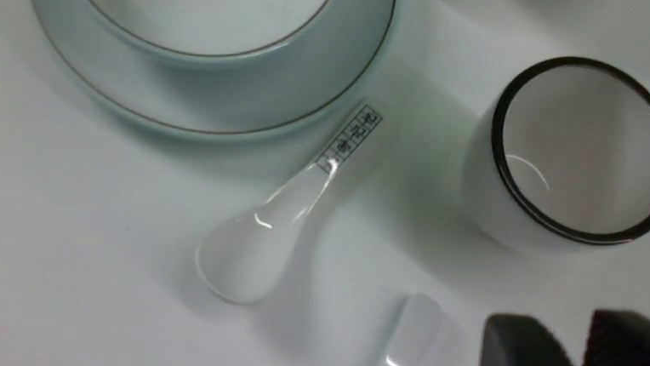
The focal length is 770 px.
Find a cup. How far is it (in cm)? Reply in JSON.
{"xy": [571, 162], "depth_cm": 36.1}
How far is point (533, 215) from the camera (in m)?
0.297
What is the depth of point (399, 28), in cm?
40.6
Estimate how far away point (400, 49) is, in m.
0.402
